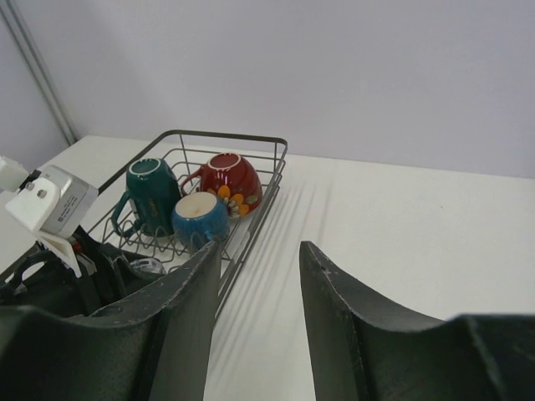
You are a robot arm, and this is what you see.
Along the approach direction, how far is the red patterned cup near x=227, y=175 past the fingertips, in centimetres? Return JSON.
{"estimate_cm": 28.8}
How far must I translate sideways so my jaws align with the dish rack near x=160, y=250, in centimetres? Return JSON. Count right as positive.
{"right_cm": -16.8}
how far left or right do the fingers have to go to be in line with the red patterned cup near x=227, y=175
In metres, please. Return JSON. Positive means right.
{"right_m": -0.058}
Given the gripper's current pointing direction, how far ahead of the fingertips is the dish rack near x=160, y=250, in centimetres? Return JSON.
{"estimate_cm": 20.3}
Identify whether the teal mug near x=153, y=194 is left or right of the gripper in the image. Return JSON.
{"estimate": "left"}
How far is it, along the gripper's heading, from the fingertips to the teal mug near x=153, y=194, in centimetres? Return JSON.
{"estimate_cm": 23.9}
